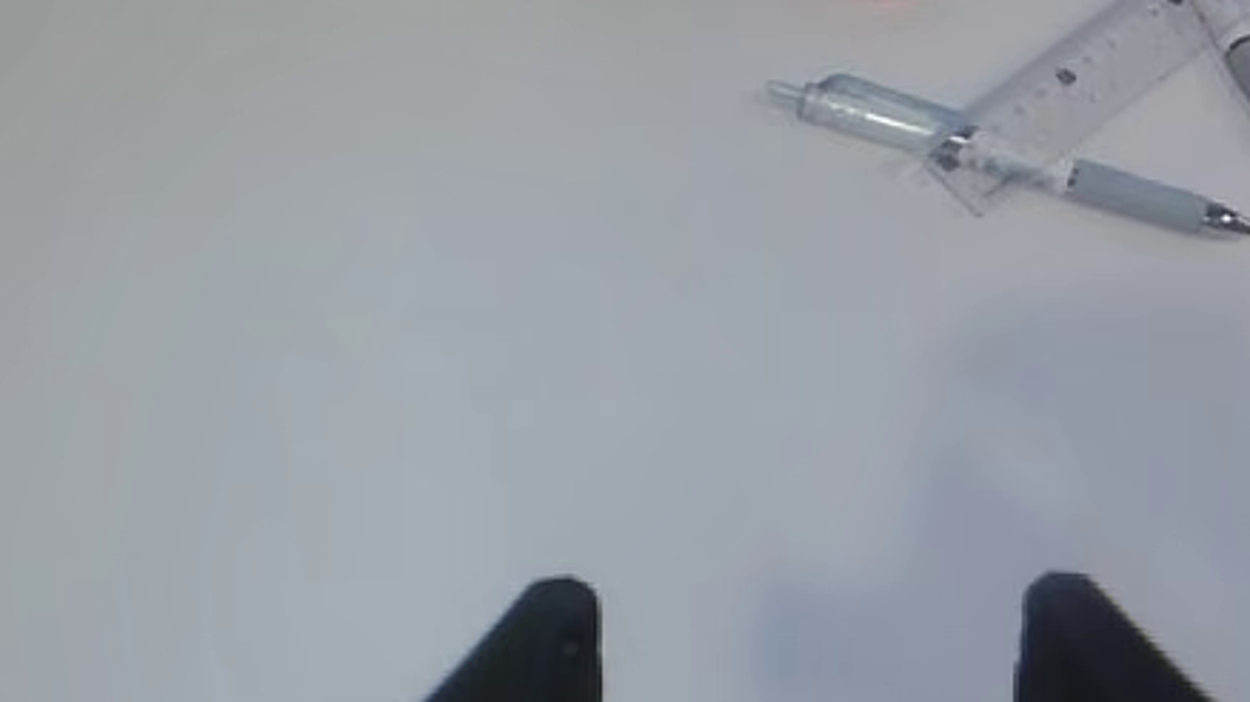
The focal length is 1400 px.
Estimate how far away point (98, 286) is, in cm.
38.7
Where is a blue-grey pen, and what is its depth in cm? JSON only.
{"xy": [849, 104], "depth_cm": 42.3}
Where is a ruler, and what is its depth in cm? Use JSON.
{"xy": [1108, 61], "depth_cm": 43.1}
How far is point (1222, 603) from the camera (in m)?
0.361
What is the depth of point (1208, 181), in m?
0.424
